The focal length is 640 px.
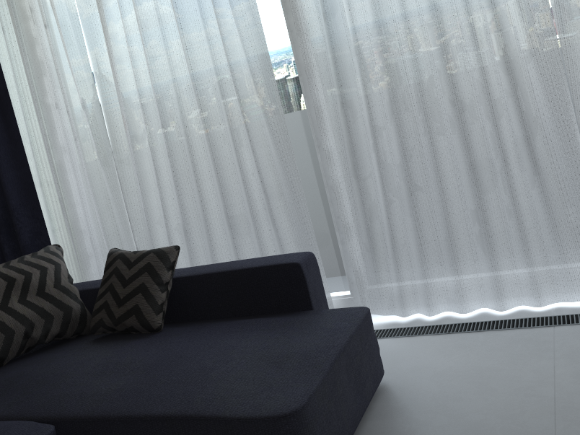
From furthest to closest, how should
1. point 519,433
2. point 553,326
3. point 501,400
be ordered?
point 553,326 > point 501,400 > point 519,433

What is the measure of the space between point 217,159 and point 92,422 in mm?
1612

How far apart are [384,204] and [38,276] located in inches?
64.9

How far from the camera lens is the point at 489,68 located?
9.04ft

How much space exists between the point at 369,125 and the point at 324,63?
1.25 feet

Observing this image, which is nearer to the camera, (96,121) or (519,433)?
(519,433)

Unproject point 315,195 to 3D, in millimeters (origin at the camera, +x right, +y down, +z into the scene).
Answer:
(134, -115, 3360)

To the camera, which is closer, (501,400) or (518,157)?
(501,400)

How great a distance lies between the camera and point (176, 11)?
3240 mm

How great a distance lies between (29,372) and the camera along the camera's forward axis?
8.41 feet

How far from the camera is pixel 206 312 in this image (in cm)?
286

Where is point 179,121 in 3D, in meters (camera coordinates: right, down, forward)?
(-0.61, -0.53, 3.46)

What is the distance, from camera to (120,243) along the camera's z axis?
12.5 feet

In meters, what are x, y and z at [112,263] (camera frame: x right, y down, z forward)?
(-0.82, 0.21, 2.95)

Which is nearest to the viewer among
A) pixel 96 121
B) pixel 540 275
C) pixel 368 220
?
pixel 540 275

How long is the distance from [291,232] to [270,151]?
1.43ft

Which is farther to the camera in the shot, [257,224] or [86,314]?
[257,224]

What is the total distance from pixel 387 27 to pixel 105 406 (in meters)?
1.95

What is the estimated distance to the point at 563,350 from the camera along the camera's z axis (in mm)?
2484

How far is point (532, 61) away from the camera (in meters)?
2.68

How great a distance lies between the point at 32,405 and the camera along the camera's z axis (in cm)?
228

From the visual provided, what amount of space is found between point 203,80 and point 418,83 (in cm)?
114

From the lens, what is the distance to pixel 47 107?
377cm
